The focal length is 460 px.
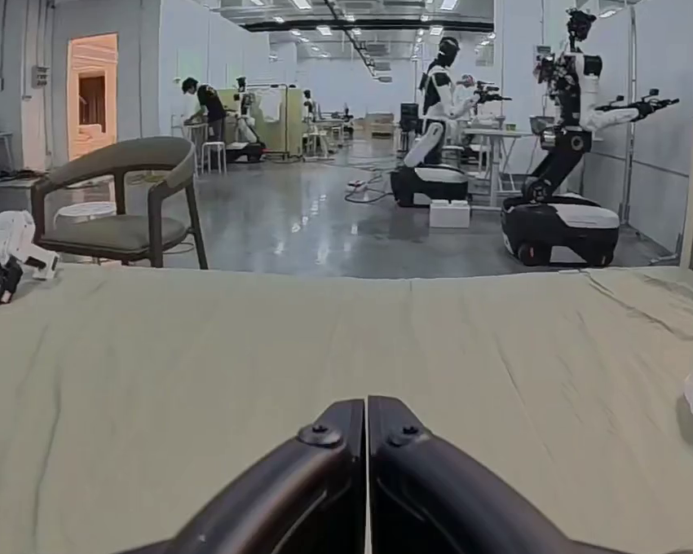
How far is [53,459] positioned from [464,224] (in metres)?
3.301

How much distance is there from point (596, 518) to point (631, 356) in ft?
1.175

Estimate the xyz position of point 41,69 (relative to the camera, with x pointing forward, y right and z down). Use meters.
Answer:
(6.101, -5.142, -3.187)

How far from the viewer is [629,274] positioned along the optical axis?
0.984m

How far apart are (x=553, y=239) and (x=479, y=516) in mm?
2631

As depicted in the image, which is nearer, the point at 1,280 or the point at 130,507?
the point at 130,507

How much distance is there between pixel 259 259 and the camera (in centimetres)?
297.4

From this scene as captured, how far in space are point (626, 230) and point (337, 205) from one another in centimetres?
260.4

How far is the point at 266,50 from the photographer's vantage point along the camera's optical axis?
7134 millimetres

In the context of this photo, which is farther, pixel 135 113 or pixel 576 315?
pixel 135 113

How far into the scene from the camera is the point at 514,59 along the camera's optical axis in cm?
514.0

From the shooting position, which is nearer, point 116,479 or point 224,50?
point 116,479

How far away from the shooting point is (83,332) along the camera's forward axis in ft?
2.466

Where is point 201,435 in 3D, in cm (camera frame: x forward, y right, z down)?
(52.4, -17.2, 19.2)

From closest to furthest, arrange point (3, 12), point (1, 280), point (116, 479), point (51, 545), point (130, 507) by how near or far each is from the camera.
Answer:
point (51, 545) → point (130, 507) → point (116, 479) → point (1, 280) → point (3, 12)

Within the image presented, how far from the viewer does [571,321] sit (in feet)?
2.579

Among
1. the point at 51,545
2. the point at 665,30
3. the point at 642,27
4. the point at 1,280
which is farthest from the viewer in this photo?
the point at 642,27

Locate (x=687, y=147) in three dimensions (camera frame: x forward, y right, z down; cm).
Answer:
(215.5, 200.6, -68.9)

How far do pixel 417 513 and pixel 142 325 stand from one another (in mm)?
820

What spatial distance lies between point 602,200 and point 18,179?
24.671 feet

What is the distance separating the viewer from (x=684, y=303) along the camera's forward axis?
0.786 metres

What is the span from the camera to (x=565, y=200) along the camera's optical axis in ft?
8.675

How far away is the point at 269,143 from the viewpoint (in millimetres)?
7231
